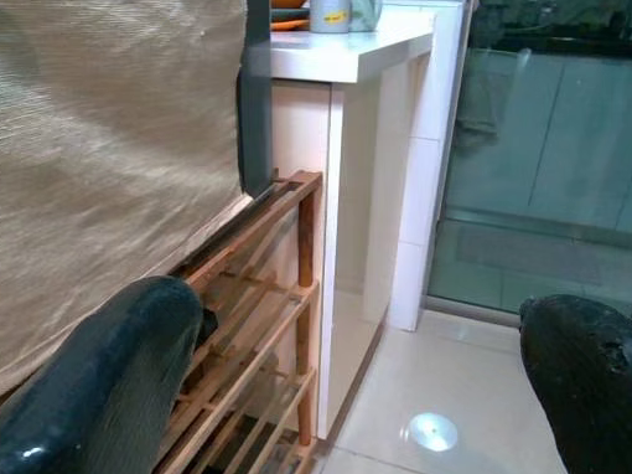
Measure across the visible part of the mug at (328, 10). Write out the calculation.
Physical span ≈ 7.6 cm
Endpoints: (310, 10), (350, 10)
Apparent span = 350 - 310 = 40 px
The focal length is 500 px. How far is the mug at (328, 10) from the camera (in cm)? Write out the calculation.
Distance from the camera = focal length · physical span / apparent span = 500 · 7.6 / 40 = 95.0 cm
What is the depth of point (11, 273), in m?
0.295
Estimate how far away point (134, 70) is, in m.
0.347
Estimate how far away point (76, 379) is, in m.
0.063
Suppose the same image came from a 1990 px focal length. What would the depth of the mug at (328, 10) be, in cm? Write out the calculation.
Distance from the camera = focal length · physical span / apparent span = 1990 · 7.6 / 40 = 378.1 cm
